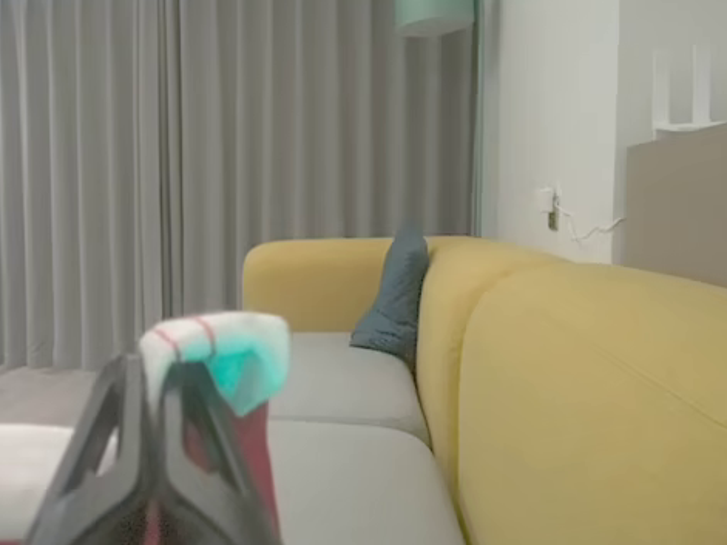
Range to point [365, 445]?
approx. 1.40 meters
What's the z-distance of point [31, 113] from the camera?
approx. 3.69 meters
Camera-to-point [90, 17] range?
approx. 3.67 meters
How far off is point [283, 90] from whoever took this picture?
approx. 3.72 meters
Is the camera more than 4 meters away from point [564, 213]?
nope
